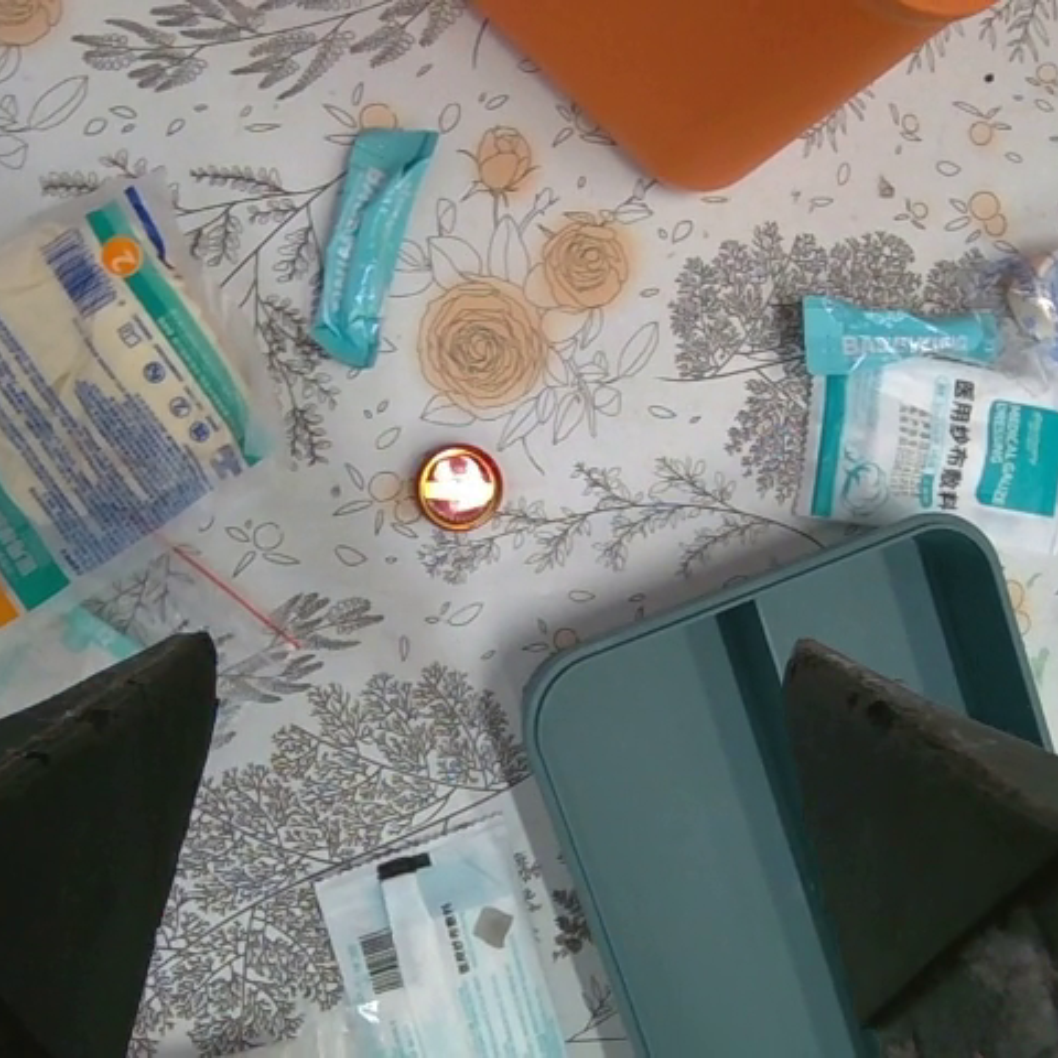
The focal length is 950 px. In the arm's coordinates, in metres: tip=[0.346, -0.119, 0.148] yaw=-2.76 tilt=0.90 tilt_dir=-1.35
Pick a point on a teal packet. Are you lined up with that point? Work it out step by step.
Teal packet: at (393, 153)
Going straight down, the gripper lands at: (406, 608)
Gap right in the image ~ -0.006 m
Gap up in the image ~ 0.133 m
Image right, in the arm's axes = (cos(yaw), sin(yaw)) = (cos(-2.76), sin(-2.76)) = (-0.928, -0.372)
Image up, in the arm's axes = (-sin(yaw), cos(yaw)) = (0.372, -0.928)
Move = gap right * image right + gap up * image up = -0.006 * (-0.928, -0.372) + 0.133 * (0.372, -0.928) = (0.055, -0.121) m
New position = tip + move = (0.346, -0.119) + (0.055, -0.121) = (0.401, -0.240) m
Distance to move = sqrt(0.055**2 + (-0.121)**2) = 0.133 m
Lined up (within 0.02 m)? 0.133 >= 0.02, so no
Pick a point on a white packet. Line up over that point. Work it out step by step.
White packet: at (937, 435)
Going straight down, the gripper lands at: (406, 608)
Gap right in the image ~ 0.175 m
Gap up in the image ~ 0.057 m
Image right, in the arm's axes = (cos(yaw), sin(yaw)) = (cos(-2.76), sin(-2.76)) = (-0.928, -0.372)
Image up, in the arm's axes = (-sin(yaw), cos(yaw)) = (0.372, -0.928)
Move = gap right * image right + gap up * image up = 0.175 * (-0.928, -0.372) + 0.057 * (0.372, -0.928) = (-0.141, -0.118) m
New position = tip + move = (0.346, -0.119) + (-0.141, -0.118) = (0.205, -0.237) m
Distance to move = sqrt((-0.141)**2 + (-0.118)**2) = 0.184 m
Already lined up (within 0.02 m)? 0.184 >= 0.02, so no
